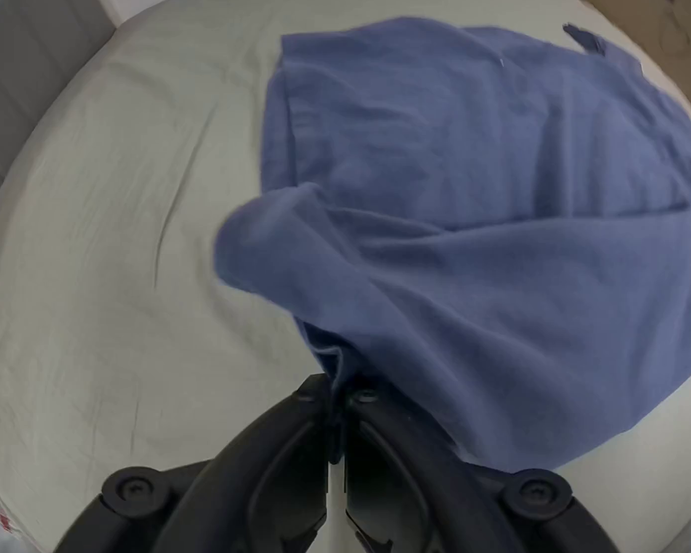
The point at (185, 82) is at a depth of 19 centimeters.
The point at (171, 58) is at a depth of 21 centimeters.
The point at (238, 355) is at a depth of 12 centimeters.
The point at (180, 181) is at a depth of 15 centimeters.
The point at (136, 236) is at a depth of 14 centimeters.
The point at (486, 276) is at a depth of 14 centimeters.
